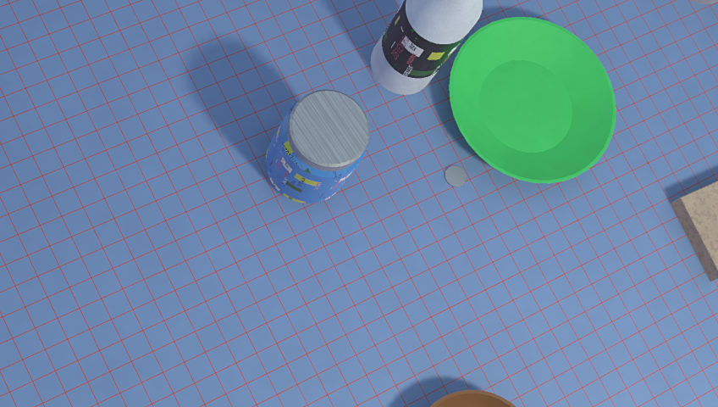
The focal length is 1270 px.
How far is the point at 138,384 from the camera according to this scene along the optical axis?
102.9cm

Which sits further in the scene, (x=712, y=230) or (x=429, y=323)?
(x=712, y=230)

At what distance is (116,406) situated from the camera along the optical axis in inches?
40.14

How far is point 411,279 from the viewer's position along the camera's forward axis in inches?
43.85

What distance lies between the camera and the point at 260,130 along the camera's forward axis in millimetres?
1119

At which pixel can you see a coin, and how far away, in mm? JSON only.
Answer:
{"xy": [455, 175], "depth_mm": 1151}

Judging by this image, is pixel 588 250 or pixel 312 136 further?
pixel 588 250

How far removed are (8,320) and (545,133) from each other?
1.679ft

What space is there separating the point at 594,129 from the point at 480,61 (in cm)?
12.5

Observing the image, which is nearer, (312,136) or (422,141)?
(312,136)

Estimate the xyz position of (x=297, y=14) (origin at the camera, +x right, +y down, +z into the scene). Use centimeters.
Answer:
(-5.6, -17.3, 116.1)

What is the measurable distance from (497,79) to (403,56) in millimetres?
130

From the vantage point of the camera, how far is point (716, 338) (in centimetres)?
117.1

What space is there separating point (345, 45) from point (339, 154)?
0.177m

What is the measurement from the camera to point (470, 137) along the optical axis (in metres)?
1.144

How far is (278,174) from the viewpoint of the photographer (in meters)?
1.076

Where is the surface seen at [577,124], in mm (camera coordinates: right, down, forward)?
(206, -75, 1192)

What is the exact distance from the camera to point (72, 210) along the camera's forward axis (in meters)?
1.057
